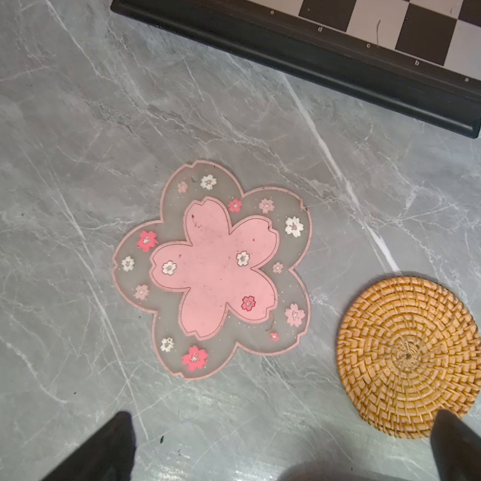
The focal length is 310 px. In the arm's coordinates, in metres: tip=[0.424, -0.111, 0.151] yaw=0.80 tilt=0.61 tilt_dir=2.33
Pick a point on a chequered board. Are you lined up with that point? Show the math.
Chequered board: pixel (377, 13)
Where the gripper would land if lowered straight down: (280, 353)
Offset right in the image ≈ 0.068 m
Offset up in the image ≈ 0.224 m
Image right, in the arm's axes = (cos(yaw), sin(yaw)) = (cos(0.80), sin(0.80)) = (0.697, 0.717)
Image up, in the arm's axes = (-sin(yaw), cos(yaw)) = (-0.717, 0.697)
Move = offset right × image right + offset up × image up = 0.068 × (0.697, 0.717) + 0.224 × (-0.717, 0.697) = (-0.113, 0.205) m
New position = tip + move = (0.424, -0.111) + (-0.113, 0.205) = (0.311, 0.094) m
Distance to move = √((-0.113)² + 0.205²) = 0.234 m
Lined up (within 0.02 m)? 0.234 ≥ 0.02, so no
